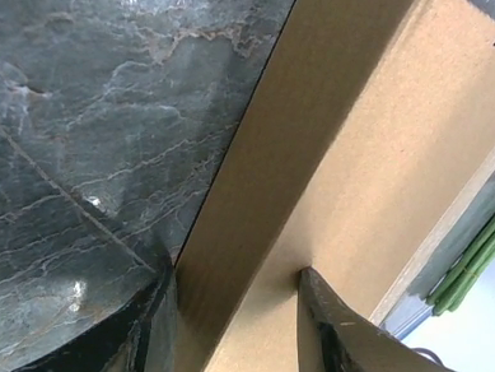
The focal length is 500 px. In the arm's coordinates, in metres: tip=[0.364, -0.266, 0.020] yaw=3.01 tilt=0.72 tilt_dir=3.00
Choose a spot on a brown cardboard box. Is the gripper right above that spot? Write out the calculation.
Brown cardboard box: pixel (395, 96)
Spot straight below the gripper: (235, 277)
Offset right in the image ≈ 0.034 m
Offset up in the image ≈ 0.059 m
Image right, in the arm's axes = (cos(yaw), sin(yaw)) = (cos(3.01), sin(3.01)) = (-0.991, 0.131)
Image up, in the arm's axes = (-sin(yaw), cos(yaw)) = (-0.131, -0.991)
Move = offset right * image right + offset up * image up = 0.034 * (-0.991, 0.131) + 0.059 * (-0.131, -0.991) = (-0.041, -0.054) m
Target = tip + move = (0.364, -0.266) + (-0.041, -0.054) = (0.323, -0.320) m
Distance to move = sqrt((-0.041)^2 + (-0.054)^2) = 0.068 m
Lined up (within 0.02 m)? 0.068 >= 0.02, so no
